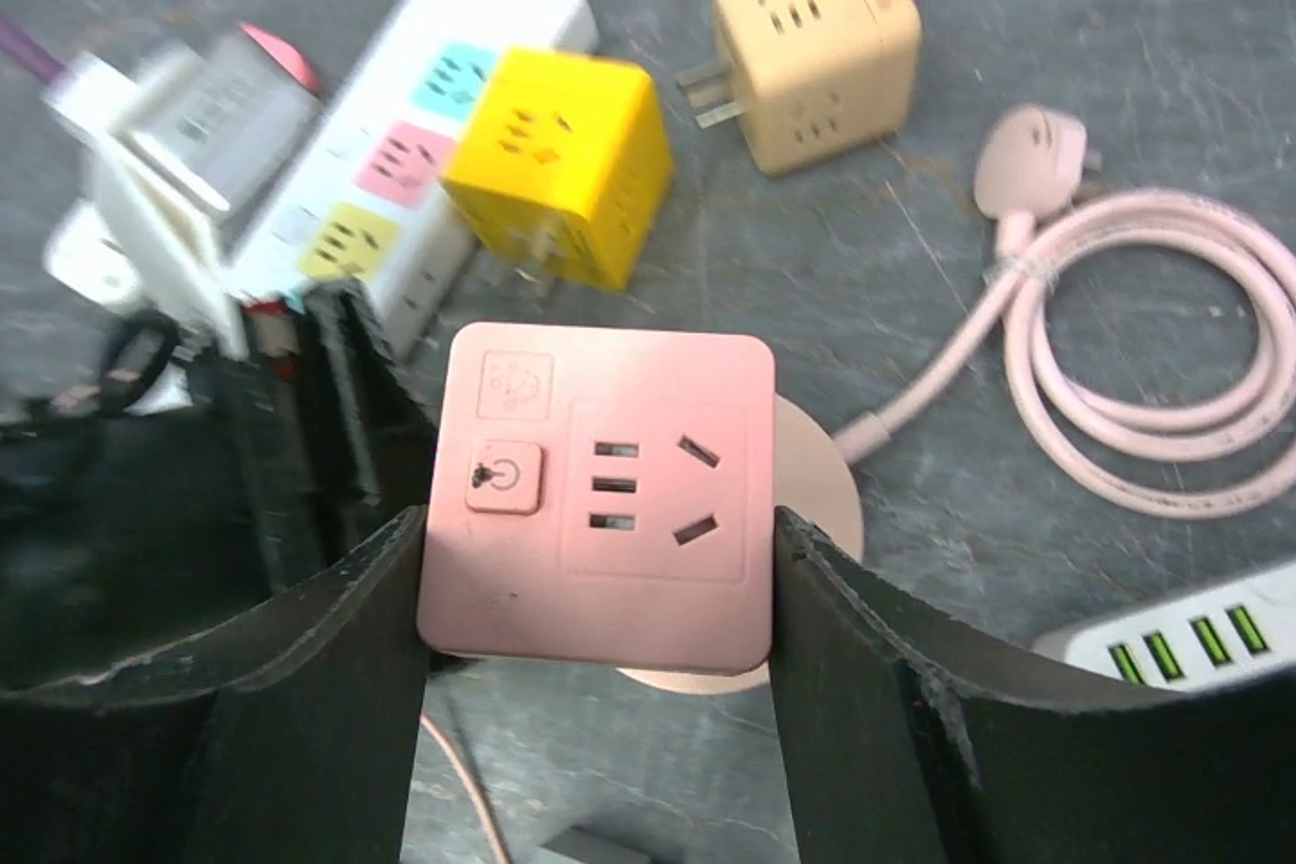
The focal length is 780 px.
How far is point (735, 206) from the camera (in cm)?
30.5
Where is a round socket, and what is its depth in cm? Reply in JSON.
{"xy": [818, 492], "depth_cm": 23.7}
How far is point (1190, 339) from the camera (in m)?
0.253
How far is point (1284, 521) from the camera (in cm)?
23.2
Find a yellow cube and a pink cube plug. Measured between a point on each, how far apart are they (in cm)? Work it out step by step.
Yellow cube: at (560, 135), depth ≈ 26.1 cm
Pink cube plug: at (596, 459), depth ≈ 13.1 cm
Difference across the image ≈ 10.6 cm
Depth difference = 26.1 - 13.1 = 13.0 cm
Distance = sqrt(difference across the image^2 + depth difference^2) = sqrt(10.6^2 + 13.0^2) = 16.8 cm
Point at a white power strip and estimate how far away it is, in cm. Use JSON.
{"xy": [391, 162], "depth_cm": 31.2}
